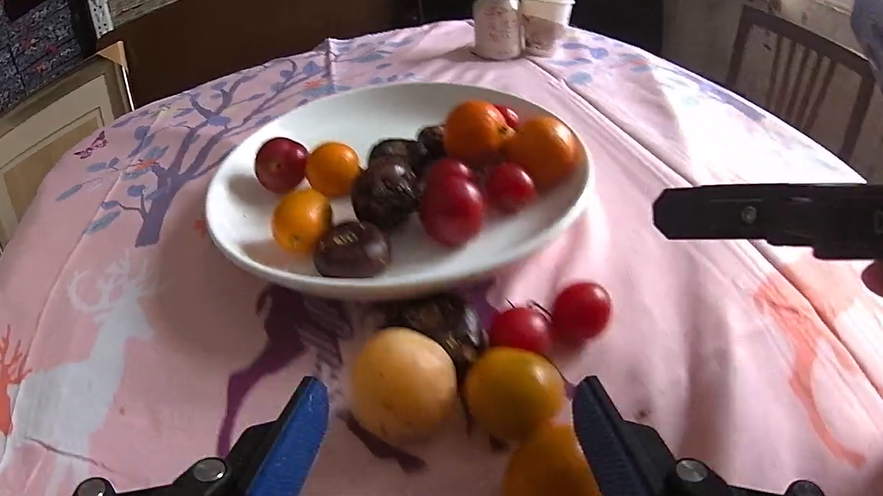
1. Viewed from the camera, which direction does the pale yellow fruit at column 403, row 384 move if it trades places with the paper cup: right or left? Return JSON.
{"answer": "right"}
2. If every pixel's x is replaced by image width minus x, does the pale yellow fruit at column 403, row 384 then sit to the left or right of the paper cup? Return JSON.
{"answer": "right"}
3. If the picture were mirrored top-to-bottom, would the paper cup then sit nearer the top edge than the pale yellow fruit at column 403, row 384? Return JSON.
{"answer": "no"}
